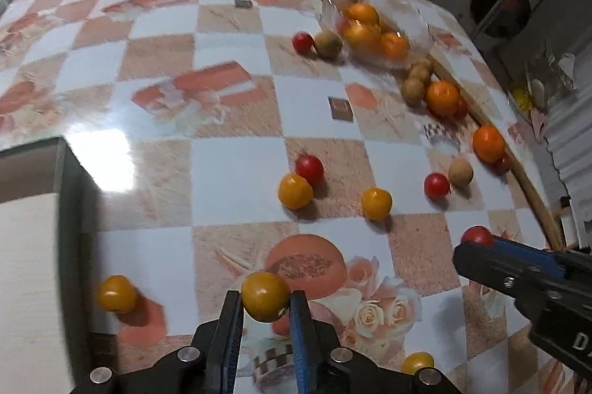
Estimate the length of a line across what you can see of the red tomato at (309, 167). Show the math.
Physical size ~ 2.1 cm
Edges: (297, 158), (322, 178)
Apparent size = sqrt((322 - 297)**2 + (178 - 158)**2) = 32 px
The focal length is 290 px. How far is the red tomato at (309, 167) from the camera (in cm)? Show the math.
Distance = focal length * physical size / apparent size = 290 * 2.1 / 32 = 19.0 cm
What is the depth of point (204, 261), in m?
0.166
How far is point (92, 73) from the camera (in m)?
0.194
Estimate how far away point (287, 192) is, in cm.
17.2
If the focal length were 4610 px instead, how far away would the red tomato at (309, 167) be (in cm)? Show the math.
Distance = focal length * physical size / apparent size = 4610 * 2.1 / 32 = 302.5 cm
